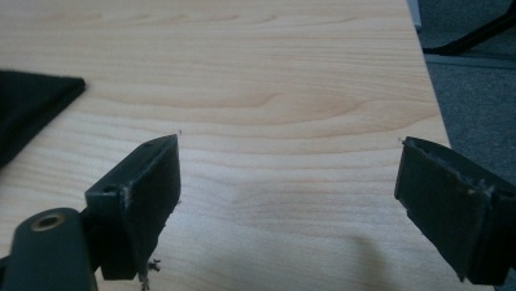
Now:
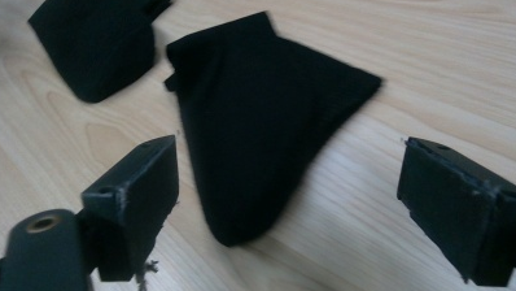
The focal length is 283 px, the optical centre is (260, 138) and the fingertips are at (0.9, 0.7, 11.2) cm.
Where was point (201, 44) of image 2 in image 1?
out of view
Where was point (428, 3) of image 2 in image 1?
[140, 20]
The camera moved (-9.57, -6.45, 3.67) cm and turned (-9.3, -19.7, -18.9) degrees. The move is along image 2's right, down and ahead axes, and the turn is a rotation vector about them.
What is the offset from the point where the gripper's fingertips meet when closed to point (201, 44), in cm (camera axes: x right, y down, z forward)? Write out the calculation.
Same point in image 1: out of view, so can't triangulate
Depth by eye ≈ 20.5 cm
Right of the camera = (x - centre x) * depth / focal length = (201 - 260) * 20.5 / 283 = -4.3 cm
Down from the camera = (y - centre y) * depth / focal length = (44 - 138) * 20.5 / 283 = -6.8 cm
Offset = (right, down, depth) - fingertips = (-4.3, -6.8, 20.5) - (0.9, 0.7, 11.2) = (-5.2, -7.5, 9.3) cm
Between the fingers? no
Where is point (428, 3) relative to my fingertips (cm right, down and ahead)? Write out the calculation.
Same point in image 1: (140, 20)
Lens distortion: small
Without the rotation = (140, 20) rotated by (9.3, 19.7, 18.9) degrees = (289, -47)
Disparity in x = 289 - 428 = -139 px
Pixels from centre = 289 - 260 = 29 px
Depth = (focal length * move right - pixels from centre * move ahead) / disparity = (283 * (-9.57) - 29 * 3.67) / (-139) = (-2708.31 - 106.43) / (-139) = -2814.74 / (-139) = 20.2 cm
Right of the camera ≈ 12.1 cm
Down from the camera ≈ -9.8 cm
Offset = (right, down, depth) - fingertips = (12.1, -9.8, 20.2) - (0.9, 0.7, 11.2) = (11.2, -10.5, 9.0) cm
Between the fingers? no
